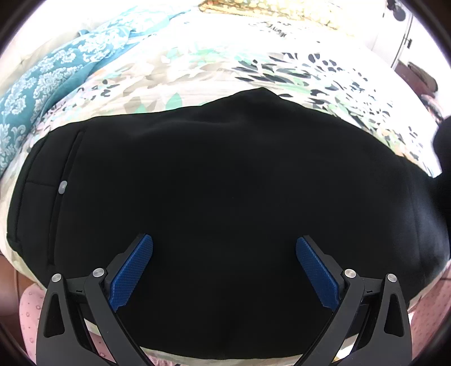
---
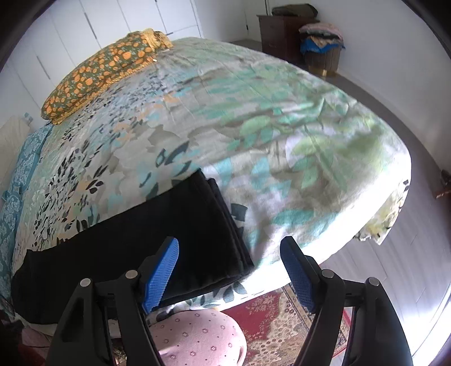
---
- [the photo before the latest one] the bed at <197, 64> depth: 27 cm
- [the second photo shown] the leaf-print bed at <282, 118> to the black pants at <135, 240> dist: 30 cm
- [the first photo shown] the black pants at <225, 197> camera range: 12 cm
